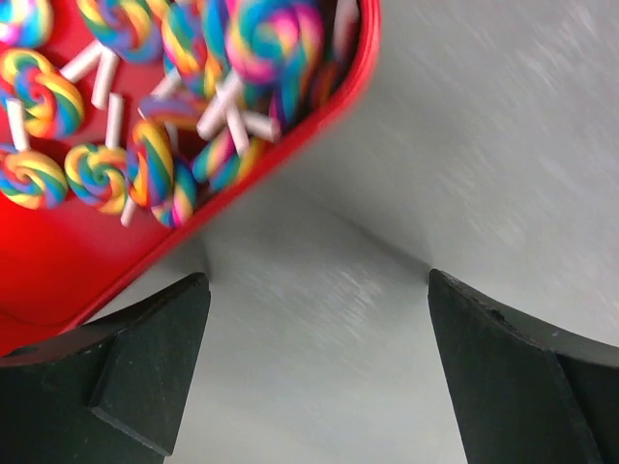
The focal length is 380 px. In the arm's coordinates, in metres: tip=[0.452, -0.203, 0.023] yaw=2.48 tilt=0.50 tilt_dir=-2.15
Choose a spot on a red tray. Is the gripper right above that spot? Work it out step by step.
Red tray: at (70, 256)
Where the gripper would land: (317, 276)
Gap right in the picture: about -0.095 m
Gap up in the picture: about 0.011 m
Picture right, in the arm's axes = (cos(yaw), sin(yaw)) = (cos(2.48), sin(2.48)) = (-0.789, 0.614)
Picture up, in the arm's axes = (-sin(yaw), cos(yaw)) = (-0.614, -0.789)
Move = gap right * picture right + gap up * picture up = -0.095 * (-0.789, 0.614) + 0.011 * (-0.614, -0.789) = (0.068, -0.067) m
Target = tip + move = (0.452, -0.203) + (0.068, -0.067) = (0.520, -0.270) m
Distance to move = sqrt(0.068^2 + (-0.067)^2) = 0.095 m
Lined up (within 0.02 m)? 0.095 >= 0.02, so no
